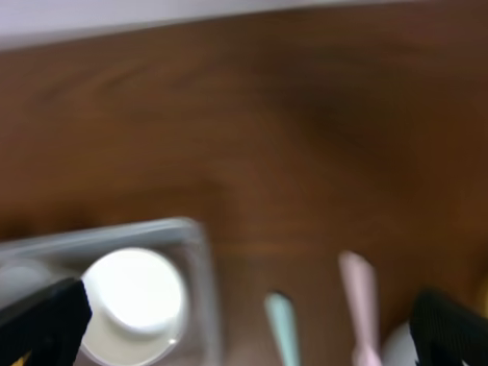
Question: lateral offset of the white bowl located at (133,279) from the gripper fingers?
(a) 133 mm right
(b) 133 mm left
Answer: b

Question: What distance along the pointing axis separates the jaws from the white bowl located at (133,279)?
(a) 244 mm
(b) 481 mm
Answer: a

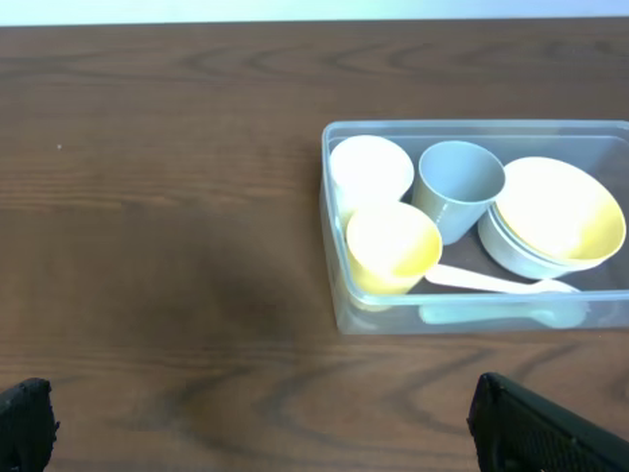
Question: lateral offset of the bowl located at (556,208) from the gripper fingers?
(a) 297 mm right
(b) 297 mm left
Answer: a

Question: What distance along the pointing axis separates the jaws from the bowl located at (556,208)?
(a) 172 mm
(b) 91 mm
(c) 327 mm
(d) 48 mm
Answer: c

